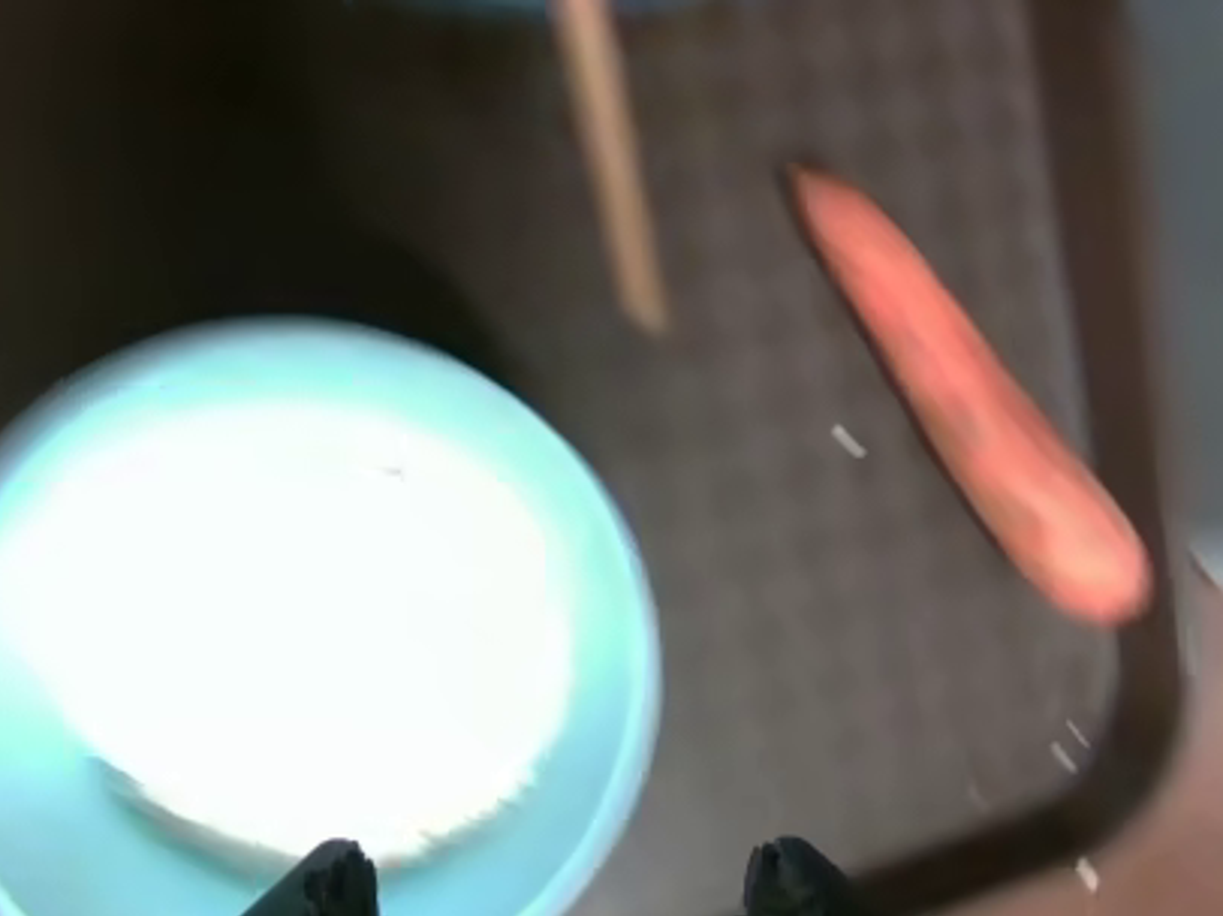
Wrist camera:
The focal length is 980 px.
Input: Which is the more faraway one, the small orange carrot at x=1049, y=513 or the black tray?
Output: The small orange carrot
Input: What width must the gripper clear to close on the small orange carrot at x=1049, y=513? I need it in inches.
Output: 0.8 inches
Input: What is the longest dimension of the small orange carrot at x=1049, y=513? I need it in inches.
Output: 5.1 inches
